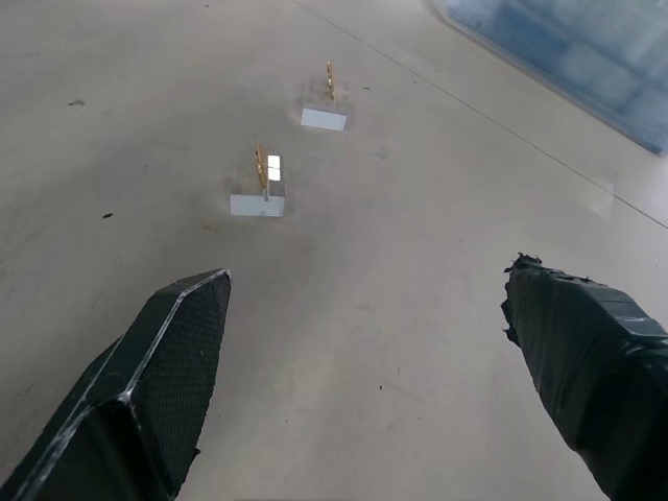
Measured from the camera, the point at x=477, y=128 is 324mm away.
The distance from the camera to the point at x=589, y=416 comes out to 69mm.
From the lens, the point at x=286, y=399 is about 175mm away.
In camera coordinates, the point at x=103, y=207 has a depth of 207mm.
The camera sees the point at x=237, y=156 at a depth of 247mm.
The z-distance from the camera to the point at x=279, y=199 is 221mm.
